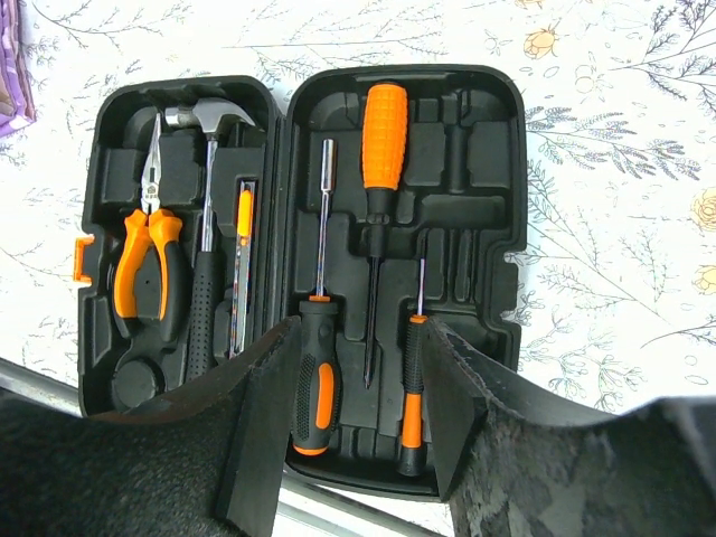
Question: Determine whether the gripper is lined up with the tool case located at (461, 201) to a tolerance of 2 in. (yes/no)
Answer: no

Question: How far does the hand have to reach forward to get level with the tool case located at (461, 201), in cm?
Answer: 13

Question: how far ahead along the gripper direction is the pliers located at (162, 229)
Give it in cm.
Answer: 14

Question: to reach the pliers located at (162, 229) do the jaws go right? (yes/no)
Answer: no

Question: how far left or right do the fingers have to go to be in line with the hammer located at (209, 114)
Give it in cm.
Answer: left: 10

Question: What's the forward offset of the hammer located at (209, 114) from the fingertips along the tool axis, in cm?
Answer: 19

